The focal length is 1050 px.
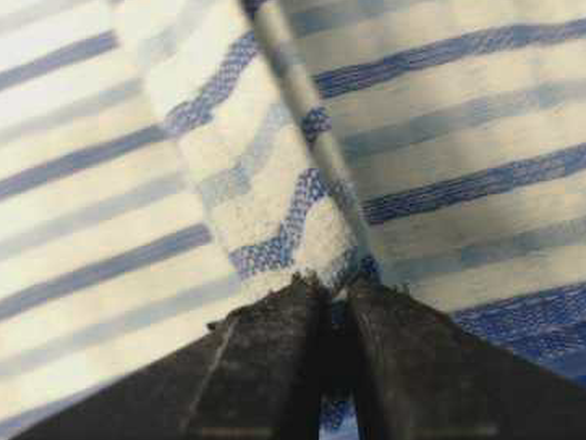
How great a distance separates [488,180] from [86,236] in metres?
0.089

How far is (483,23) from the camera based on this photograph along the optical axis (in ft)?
0.721

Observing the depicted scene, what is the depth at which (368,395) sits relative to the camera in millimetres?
127

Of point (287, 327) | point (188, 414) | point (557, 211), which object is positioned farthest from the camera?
point (557, 211)

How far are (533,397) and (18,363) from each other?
0.157 meters

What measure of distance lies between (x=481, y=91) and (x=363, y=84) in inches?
0.95

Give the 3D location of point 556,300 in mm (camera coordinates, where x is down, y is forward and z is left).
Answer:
(15, 201, -51)

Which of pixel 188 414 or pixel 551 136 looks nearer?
pixel 188 414

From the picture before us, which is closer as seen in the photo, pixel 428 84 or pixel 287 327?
pixel 287 327

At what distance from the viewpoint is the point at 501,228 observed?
0.206 meters

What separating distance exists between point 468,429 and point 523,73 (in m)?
0.138

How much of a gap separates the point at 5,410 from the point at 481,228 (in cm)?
10.9

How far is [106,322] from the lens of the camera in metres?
0.229

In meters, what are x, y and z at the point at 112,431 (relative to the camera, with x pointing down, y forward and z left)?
(0.018, 0.089, 0.015)

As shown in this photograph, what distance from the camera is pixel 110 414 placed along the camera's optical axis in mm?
92

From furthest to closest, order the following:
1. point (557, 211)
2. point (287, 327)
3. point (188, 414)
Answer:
point (557, 211)
point (287, 327)
point (188, 414)

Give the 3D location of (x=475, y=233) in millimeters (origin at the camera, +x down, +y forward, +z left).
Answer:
(3, 207, -36)

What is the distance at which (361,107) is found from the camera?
0.709 feet

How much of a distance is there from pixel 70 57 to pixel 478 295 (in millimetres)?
109

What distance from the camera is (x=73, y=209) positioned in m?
0.236

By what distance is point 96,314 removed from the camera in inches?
9.06

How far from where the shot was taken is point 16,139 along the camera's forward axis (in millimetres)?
242
